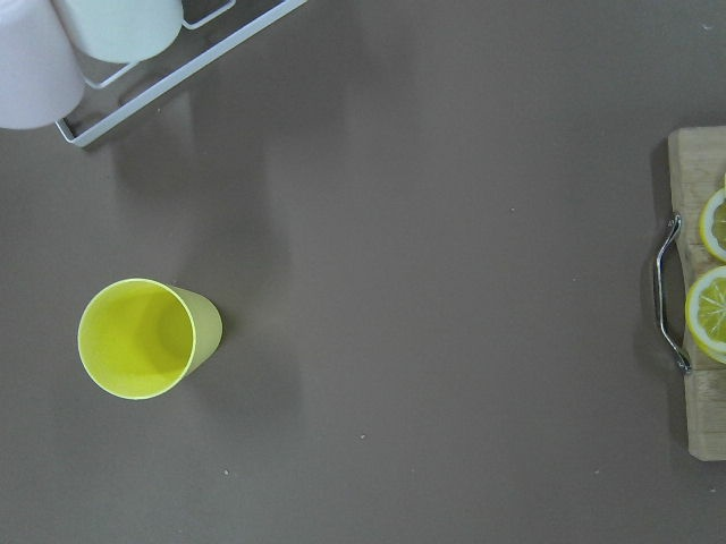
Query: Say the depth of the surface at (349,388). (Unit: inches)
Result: 15.7 in.
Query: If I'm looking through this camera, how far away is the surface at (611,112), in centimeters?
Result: I'd say 39.4 cm.
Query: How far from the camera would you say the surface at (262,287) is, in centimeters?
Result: Depth: 40.6 cm.
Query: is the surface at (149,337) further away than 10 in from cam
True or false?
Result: true
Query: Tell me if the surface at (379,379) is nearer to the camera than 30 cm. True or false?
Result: false
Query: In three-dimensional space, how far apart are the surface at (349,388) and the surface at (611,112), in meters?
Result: Best guess: 0.285 m.
